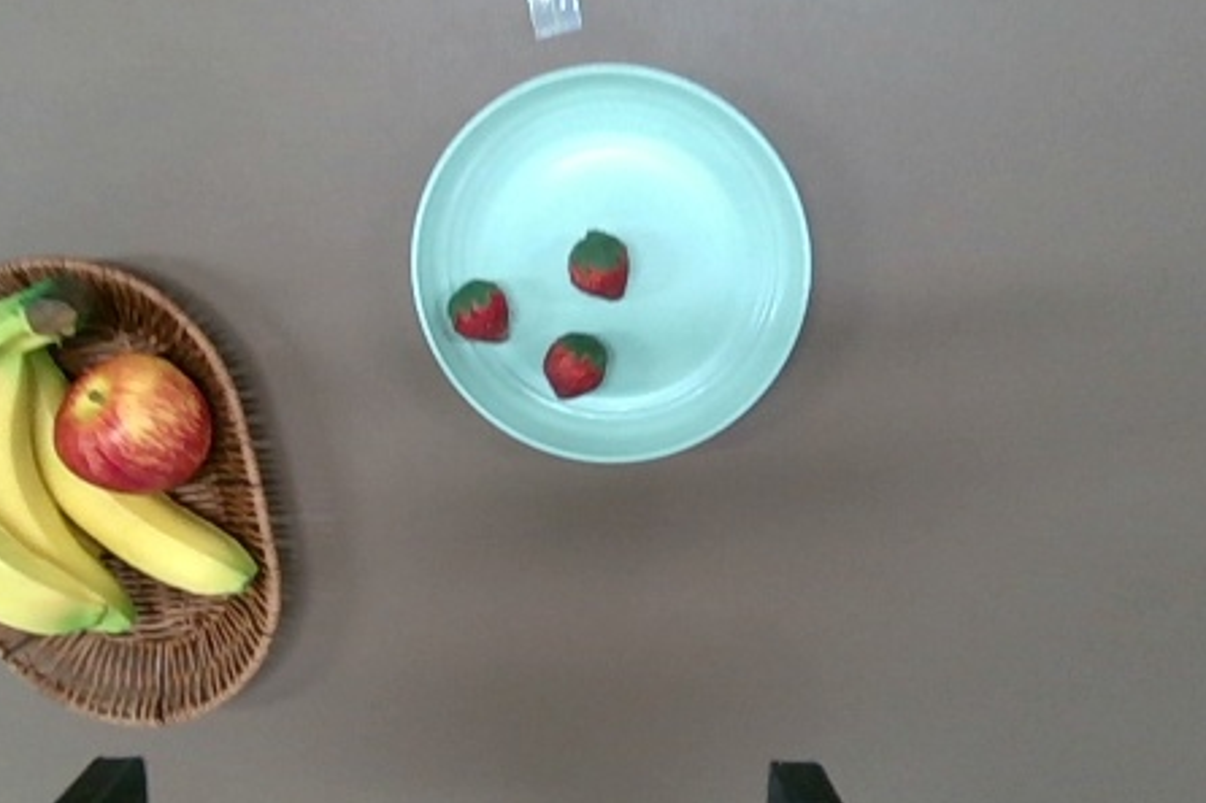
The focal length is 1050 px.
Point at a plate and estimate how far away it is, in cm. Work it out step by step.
Location: (631, 152)
Endpoints: (412, 263), (809, 263)
Apparent size = 809 - 412 = 397 px
Actual size ~ 19.7 cm
Distance from the camera = focal length * actual size / apparent size = 1050 * 19.7 / 397 = 52.1 cm
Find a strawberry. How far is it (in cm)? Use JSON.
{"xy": [577, 363], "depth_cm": 53.0}
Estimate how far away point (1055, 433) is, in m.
0.528
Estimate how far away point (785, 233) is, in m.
0.510
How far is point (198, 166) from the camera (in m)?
0.564
